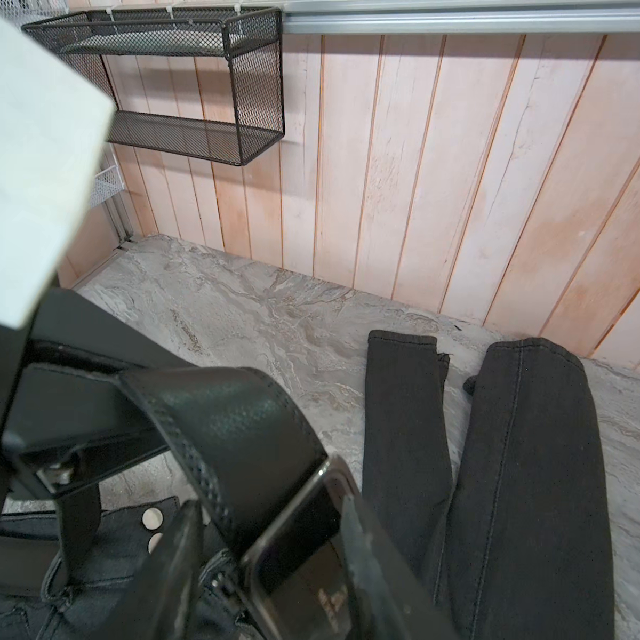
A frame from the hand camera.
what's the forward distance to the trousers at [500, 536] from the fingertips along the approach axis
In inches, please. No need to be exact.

roughly 6 in

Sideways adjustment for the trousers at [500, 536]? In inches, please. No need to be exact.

right: 9 in

